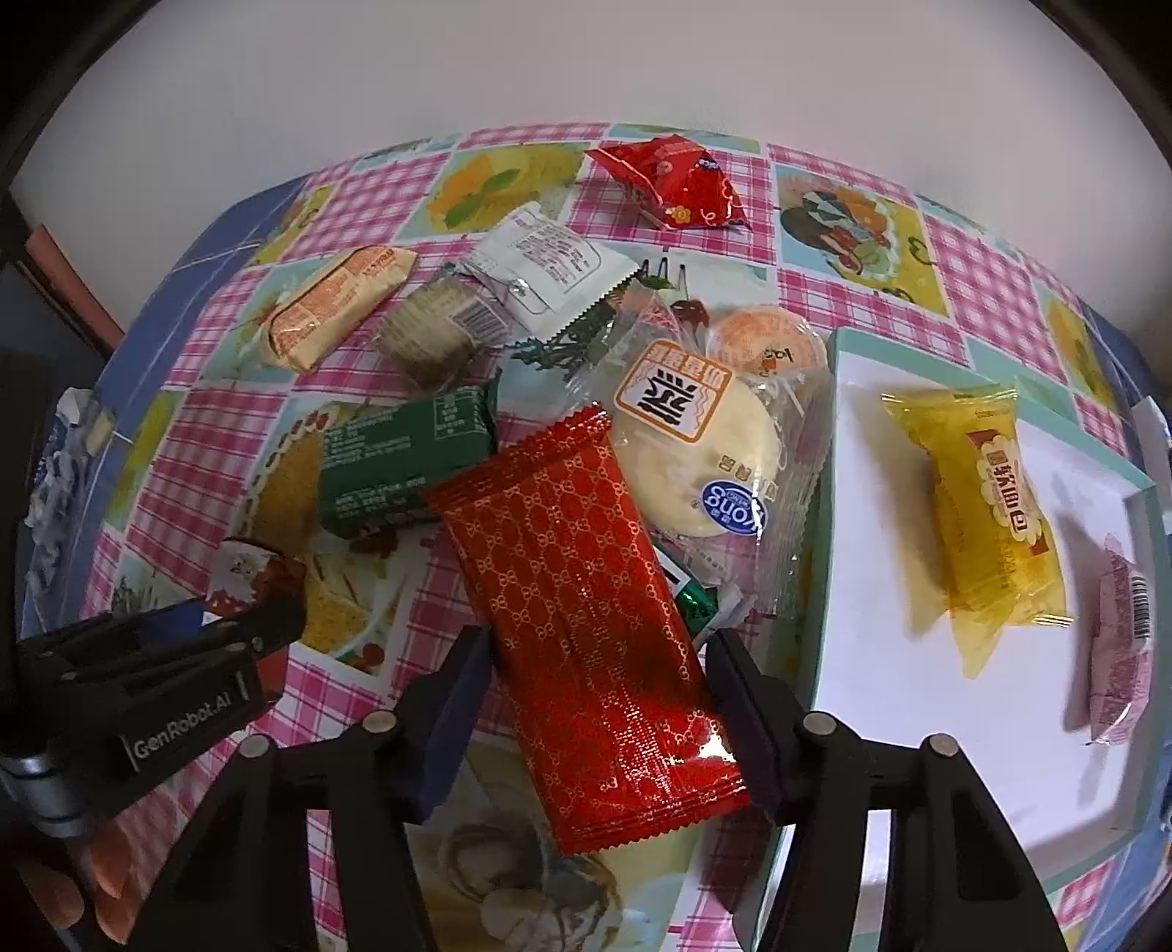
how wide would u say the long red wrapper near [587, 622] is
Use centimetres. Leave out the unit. 4.9
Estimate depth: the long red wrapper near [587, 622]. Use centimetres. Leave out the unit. 11.2
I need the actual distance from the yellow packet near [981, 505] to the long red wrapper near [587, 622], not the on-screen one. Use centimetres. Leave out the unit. 13.6
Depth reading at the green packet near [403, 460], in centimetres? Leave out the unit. 14.9
